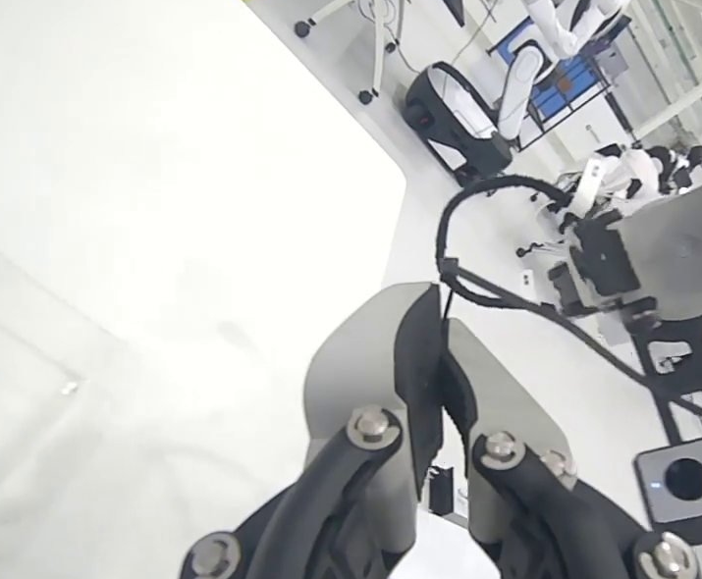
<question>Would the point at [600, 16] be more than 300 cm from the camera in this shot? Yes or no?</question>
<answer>no</answer>
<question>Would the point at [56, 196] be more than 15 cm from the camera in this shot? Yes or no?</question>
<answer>yes</answer>
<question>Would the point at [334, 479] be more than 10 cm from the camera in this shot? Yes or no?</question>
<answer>no</answer>
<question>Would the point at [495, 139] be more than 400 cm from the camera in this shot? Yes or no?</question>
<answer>no</answer>
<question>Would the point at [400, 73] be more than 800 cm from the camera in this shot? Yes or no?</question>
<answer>no</answer>
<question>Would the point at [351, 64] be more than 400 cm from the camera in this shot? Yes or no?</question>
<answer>no</answer>
